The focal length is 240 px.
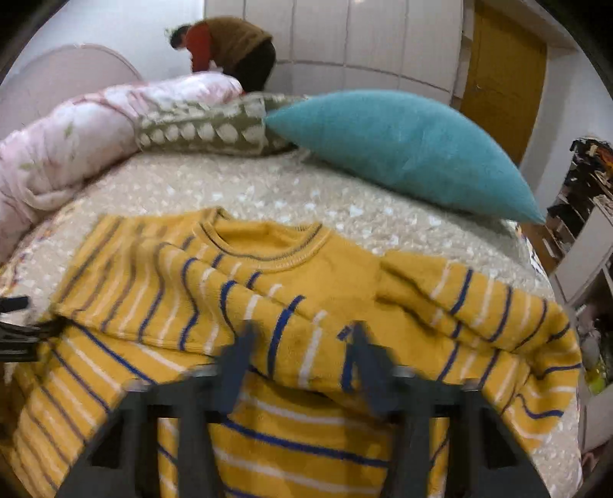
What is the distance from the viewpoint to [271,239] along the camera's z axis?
0.24m

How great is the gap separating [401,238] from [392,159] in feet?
0.35

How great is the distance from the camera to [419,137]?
0.25m

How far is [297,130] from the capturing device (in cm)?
28.5

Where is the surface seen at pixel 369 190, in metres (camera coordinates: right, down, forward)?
(0.095, -0.103, 0.312)

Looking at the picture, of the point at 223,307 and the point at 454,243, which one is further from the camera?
the point at 454,243

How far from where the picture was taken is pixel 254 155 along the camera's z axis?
0.39 meters

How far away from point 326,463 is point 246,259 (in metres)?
0.18

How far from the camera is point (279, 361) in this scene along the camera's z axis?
12.5 centimetres

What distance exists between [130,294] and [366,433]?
241 mm

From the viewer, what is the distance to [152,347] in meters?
0.16

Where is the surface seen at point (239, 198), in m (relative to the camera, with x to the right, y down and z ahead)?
(-0.089, -0.092, 0.315)

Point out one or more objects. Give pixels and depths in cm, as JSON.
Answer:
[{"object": "yellow striped sweater", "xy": [299, 307], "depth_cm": 16.9}, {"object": "teal pillow", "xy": [405, 153], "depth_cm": 25.7}]

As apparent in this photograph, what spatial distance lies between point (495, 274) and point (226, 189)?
393 mm

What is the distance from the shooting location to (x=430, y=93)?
1213mm

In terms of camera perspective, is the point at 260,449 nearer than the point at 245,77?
Yes

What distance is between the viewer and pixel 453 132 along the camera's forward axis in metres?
0.24

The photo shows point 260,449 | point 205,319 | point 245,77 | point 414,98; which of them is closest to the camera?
point 260,449
